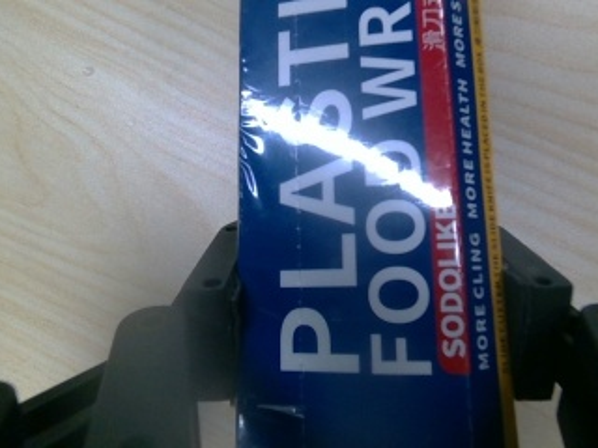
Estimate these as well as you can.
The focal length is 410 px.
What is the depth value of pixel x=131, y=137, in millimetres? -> About 136 mm.
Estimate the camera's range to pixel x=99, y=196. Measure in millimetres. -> About 134 mm.
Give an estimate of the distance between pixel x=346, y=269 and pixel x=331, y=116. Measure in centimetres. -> About 2.6 cm.
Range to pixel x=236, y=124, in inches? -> About 5.2 in.
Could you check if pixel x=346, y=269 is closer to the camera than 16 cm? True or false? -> True.
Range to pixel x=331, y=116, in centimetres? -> About 6.8 cm.
